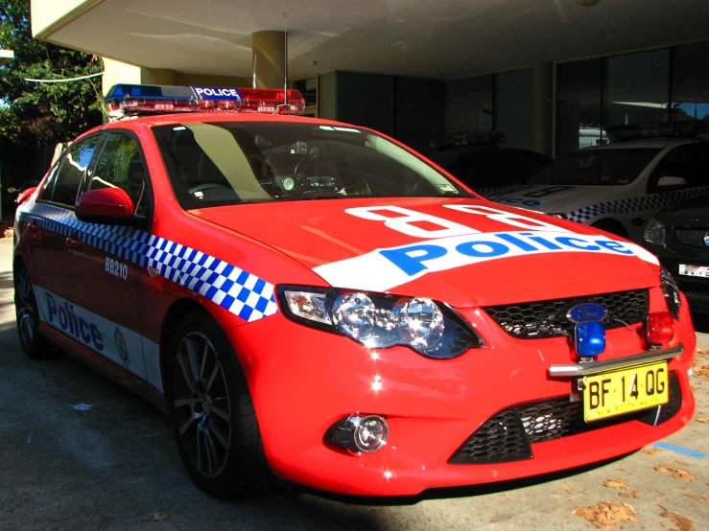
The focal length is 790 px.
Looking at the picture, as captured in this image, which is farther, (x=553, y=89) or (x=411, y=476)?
(x=553, y=89)

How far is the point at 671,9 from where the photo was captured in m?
11.2

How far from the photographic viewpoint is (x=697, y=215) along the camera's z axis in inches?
248

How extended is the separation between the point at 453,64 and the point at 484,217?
13600 mm

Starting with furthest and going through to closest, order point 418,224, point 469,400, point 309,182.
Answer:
1. point 309,182
2. point 418,224
3. point 469,400

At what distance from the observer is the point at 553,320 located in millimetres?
2758

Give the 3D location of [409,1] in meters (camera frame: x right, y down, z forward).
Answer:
(0.75, -3.65, 10.84)

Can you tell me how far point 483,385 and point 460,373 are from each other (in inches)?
3.4

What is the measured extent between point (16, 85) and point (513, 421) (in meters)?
27.9

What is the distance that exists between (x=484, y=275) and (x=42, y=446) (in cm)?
239

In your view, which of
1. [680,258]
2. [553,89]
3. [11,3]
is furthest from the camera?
[11,3]

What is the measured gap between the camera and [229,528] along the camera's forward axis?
113 inches

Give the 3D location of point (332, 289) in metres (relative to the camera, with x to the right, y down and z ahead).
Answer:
(-0.07, 0.08, 2.64)

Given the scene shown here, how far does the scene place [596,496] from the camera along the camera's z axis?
3.12 metres

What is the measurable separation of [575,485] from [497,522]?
0.50m

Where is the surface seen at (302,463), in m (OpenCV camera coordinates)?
(-0.17, 0.66, 2.62)

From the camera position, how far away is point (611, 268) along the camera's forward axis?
3.01 meters

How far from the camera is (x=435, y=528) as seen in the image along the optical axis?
2.84m

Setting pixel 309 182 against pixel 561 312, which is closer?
pixel 561 312

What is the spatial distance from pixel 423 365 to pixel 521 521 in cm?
80

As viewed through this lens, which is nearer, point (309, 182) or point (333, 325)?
point (333, 325)

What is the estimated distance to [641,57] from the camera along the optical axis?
47.2 ft

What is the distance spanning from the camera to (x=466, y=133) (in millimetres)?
13523
